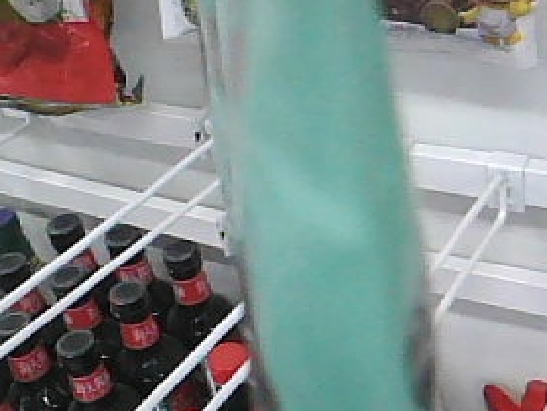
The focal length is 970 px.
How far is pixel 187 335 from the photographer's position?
33.29 inches

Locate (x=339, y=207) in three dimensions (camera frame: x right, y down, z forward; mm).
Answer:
(5, 0, 72)

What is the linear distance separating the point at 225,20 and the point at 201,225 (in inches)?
28.83

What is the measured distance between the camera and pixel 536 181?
2.014ft

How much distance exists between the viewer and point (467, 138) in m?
0.649

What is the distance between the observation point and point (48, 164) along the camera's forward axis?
902mm

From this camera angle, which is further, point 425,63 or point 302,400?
point 425,63

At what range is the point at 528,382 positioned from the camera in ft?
2.380

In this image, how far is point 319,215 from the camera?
71 mm

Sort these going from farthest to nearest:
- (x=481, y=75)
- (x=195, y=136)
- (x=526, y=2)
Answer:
(x=195, y=136), (x=481, y=75), (x=526, y=2)

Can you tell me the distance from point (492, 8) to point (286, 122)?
0.483 m

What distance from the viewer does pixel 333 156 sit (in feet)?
0.236

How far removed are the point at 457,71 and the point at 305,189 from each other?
57.7 centimetres

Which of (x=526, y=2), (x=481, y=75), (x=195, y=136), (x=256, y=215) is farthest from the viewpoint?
(x=195, y=136)

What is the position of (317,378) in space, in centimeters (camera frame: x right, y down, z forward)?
(0.3, 1.3, 7.3)

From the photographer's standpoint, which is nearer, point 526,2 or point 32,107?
point 526,2

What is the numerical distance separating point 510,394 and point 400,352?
72.6cm

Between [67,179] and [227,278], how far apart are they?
6.50 inches

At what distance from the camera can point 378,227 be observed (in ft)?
0.238

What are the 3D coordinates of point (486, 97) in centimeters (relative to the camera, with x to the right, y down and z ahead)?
(13.9, -7.1, 62.7)

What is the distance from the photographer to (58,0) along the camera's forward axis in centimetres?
65.2

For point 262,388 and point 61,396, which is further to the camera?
point 61,396
